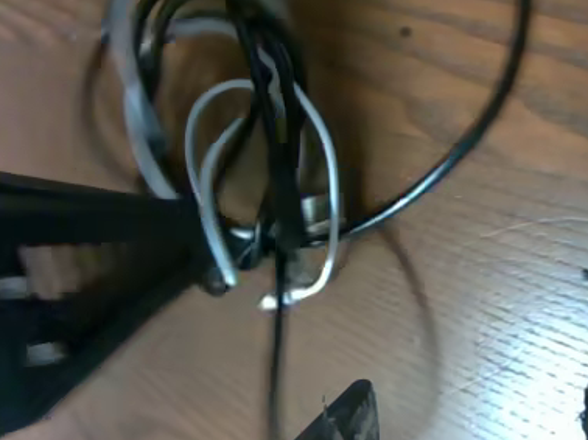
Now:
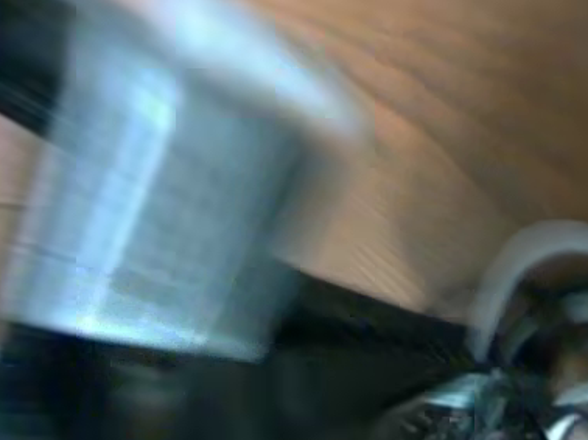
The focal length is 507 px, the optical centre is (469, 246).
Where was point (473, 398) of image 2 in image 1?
on the gripper
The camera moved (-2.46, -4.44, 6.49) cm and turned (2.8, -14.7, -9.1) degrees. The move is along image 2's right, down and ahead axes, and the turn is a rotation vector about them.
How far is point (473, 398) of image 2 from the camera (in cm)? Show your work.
In image 1: it moves with the camera, so can't triangulate
Depth by eye: about 8.5 cm
